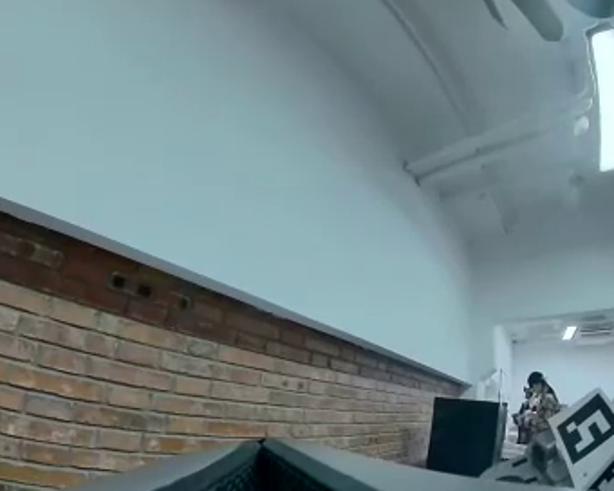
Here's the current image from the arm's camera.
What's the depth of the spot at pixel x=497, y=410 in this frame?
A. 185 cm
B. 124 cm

B. 124 cm

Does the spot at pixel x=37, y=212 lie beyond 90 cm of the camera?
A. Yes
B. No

B. No

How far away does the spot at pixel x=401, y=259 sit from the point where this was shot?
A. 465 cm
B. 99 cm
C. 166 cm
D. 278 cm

C. 166 cm

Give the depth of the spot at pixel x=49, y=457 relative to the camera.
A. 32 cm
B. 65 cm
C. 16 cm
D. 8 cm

A. 32 cm

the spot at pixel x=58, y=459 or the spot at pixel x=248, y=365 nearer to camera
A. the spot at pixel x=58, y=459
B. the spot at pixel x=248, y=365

A. the spot at pixel x=58, y=459

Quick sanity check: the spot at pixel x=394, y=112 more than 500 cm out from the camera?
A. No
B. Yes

A. No

